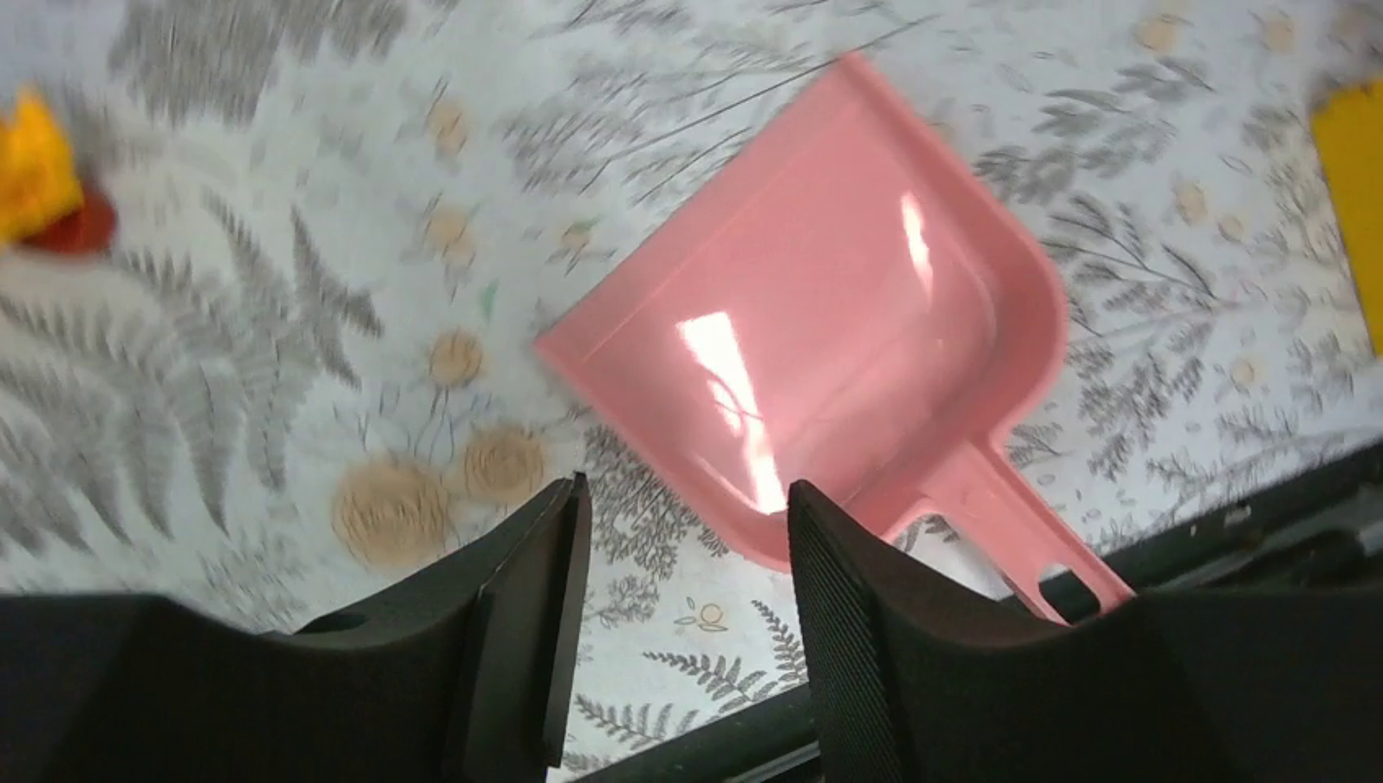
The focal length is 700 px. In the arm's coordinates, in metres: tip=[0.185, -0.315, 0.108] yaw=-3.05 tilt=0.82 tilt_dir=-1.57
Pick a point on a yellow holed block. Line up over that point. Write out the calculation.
Yellow holed block: at (41, 186)
Where the gripper would land: (659, 436)
Offset right in the image ≈ -0.178 m
Offset up in the image ≈ 0.075 m
Image right, in the arm's axes = (cos(yaw), sin(yaw)) = (cos(-3.05), sin(-3.05)) = (-0.996, -0.091)
Image up, in the arm's axes = (-sin(yaw), cos(yaw)) = (0.091, -0.996)
Move = offset right × image right + offset up × image up = -0.178 × (-0.996, -0.091) + 0.075 × (0.091, -0.996) = (0.184, -0.059) m
New position = tip + move = (0.185, -0.315) + (0.184, -0.059) = (0.369, -0.374) m
Length of the move = √(0.184² + (-0.059)²) = 0.193 m
Lined up to begin with (within 0.02 m)? 0.193 ≥ 0.02, so no
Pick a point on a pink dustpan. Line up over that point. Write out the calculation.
Pink dustpan: at (819, 341)
Where the gripper would land: (659, 436)
Offset right in the image ≈ 0.056 m
Offset up in the image ≈ 0.033 m
Image right, in the arm's axes = (cos(yaw), sin(yaw)) = (cos(-3.05), sin(-3.05)) = (-0.996, -0.091)
Image up, in the arm's axes = (-sin(yaw), cos(yaw)) = (0.091, -0.996)
Move = offset right × image right + offset up × image up = 0.056 × (-0.996, -0.091) + 0.033 × (0.091, -0.996) = (-0.053, -0.038) m
New position = tip + move = (0.185, -0.315) + (-0.053, -0.038) = (0.132, -0.353) m
Length of the move = √((-0.053)² + (-0.038)²) = 0.065 m
Lined up to begin with (within 0.02 m)? 0.065 ≥ 0.02, so no
